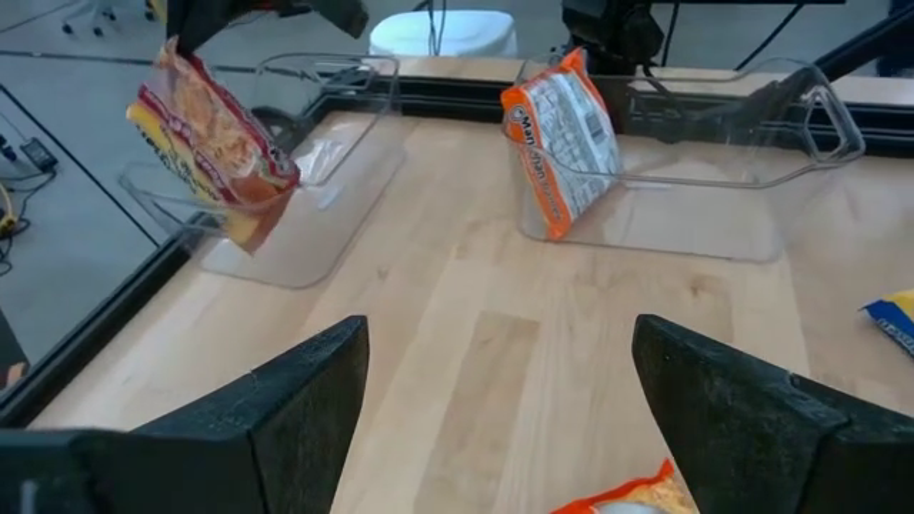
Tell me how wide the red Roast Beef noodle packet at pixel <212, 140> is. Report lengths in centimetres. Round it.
7 cm
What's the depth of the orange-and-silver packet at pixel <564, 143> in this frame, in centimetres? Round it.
40 cm
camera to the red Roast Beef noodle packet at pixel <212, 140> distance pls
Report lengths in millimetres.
309 mm
